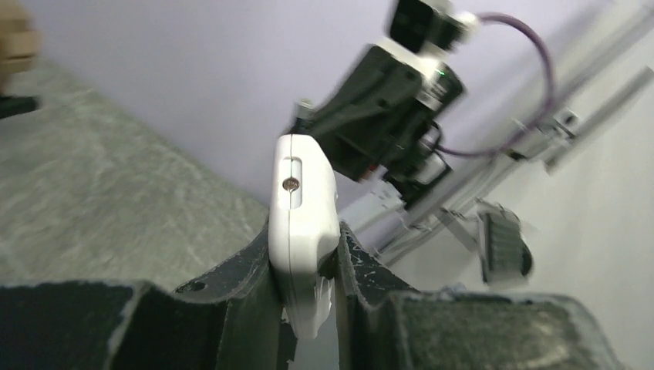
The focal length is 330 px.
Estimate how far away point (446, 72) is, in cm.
32.8
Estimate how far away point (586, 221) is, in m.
1.05
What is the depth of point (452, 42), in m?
0.27
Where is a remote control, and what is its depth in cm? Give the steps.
Location: (304, 215)
Edges: (268, 237), (338, 237)
Size in the image = 338 - 268 = 70 px
True size ≈ 2.1 cm
Depth = focal length * true size / size in the image = 330 * 2.1 / 70 = 9.9 cm
